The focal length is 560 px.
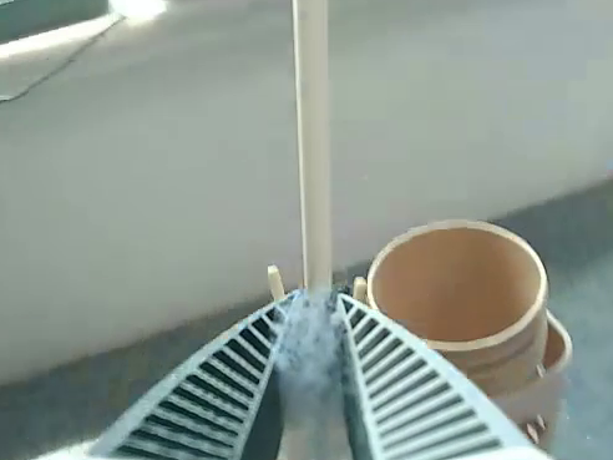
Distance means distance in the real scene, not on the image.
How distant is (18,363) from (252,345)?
485 millimetres

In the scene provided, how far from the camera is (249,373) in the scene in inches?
4.27

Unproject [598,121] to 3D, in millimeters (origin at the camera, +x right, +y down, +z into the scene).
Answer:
(298, -111, 564)

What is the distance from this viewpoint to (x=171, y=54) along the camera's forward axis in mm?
421

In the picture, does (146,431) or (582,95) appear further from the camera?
(582,95)

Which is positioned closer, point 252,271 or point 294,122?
point 294,122

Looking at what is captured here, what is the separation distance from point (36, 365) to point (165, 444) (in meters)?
0.503

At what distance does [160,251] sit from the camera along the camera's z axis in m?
0.509

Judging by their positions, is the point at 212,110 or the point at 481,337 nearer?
the point at 481,337

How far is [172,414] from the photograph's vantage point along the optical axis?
0.312 feet

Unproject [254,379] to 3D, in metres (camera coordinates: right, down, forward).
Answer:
(-0.010, 0.028, 0.108)

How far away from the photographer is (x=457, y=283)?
0.281 m

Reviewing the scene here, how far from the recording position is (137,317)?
536 millimetres

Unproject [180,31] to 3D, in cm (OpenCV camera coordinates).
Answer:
(-8.7, -13.7, 39.0)

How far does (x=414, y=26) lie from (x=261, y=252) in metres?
0.243

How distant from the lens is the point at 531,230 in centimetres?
56.5

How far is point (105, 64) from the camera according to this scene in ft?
1.279

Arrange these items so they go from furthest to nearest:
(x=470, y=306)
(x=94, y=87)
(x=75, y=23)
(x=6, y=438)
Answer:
(x=6, y=438), (x=94, y=87), (x=75, y=23), (x=470, y=306)

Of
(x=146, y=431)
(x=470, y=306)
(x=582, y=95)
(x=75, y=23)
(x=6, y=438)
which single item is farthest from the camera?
(x=582, y=95)

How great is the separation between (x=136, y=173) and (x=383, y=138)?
21.6 cm

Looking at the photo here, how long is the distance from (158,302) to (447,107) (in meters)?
0.323

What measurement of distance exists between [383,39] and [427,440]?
16.48 inches

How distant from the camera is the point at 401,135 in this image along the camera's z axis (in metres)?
0.511
